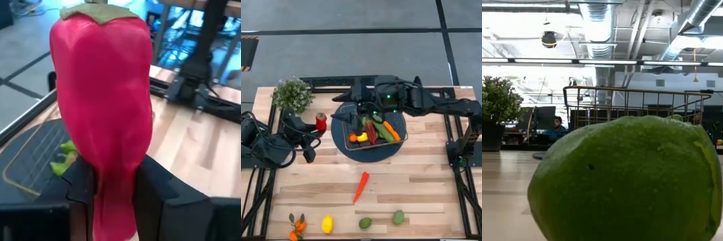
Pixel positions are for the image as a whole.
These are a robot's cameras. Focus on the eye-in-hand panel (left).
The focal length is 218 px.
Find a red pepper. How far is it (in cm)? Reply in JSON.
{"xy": [103, 100], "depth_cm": 7.6}
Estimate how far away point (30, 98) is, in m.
2.083
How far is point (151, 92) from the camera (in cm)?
74.7
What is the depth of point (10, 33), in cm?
325.7
